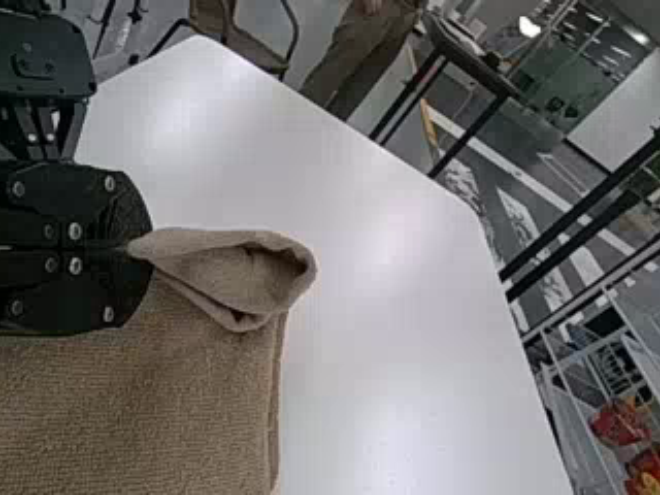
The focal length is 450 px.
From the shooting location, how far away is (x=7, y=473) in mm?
202

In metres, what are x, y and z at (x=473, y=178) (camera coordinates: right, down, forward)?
(1.351, -0.657, 4.323)

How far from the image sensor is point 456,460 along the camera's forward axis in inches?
15.13

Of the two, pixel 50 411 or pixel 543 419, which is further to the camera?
pixel 543 419

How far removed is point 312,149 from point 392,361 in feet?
1.168

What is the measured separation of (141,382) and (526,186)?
5.617 m

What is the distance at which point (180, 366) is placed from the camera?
0.277 m

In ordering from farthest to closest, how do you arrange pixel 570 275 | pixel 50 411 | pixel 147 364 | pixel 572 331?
pixel 570 275 → pixel 572 331 → pixel 147 364 → pixel 50 411

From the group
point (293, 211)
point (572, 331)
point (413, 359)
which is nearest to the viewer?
point (413, 359)

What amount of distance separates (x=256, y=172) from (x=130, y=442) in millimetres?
358

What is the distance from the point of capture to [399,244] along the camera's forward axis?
0.604m

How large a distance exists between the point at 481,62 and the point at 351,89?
0.656 m

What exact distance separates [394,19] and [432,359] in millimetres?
1805

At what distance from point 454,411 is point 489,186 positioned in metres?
4.335

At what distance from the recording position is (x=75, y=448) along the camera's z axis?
0.731ft

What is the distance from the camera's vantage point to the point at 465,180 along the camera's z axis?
4115mm

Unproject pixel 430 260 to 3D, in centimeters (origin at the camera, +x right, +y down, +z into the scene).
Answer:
(13.5, 1.8, 62.1)

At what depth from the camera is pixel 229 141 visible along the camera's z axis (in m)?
0.549

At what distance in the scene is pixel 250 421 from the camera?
0.932 ft

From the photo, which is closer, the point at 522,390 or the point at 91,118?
the point at 91,118

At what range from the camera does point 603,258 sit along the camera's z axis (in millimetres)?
4848

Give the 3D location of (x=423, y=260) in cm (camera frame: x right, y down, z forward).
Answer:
(12.5, 1.8, 61.1)

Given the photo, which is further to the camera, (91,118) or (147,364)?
(91,118)
